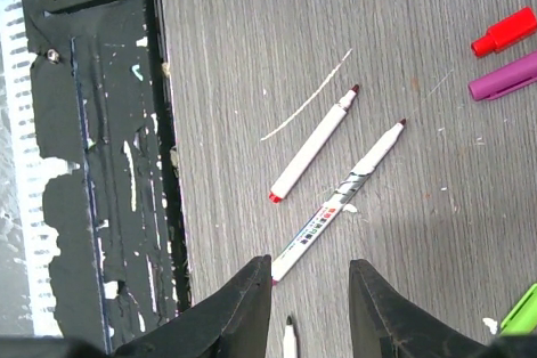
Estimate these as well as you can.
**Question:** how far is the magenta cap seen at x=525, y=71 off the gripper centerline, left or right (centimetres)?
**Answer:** 11.5 cm to the right

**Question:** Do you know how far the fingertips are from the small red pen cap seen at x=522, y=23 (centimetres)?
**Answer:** approx. 18.7 cm

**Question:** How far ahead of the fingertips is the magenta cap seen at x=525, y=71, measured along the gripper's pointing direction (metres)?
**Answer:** approx. 0.131 m

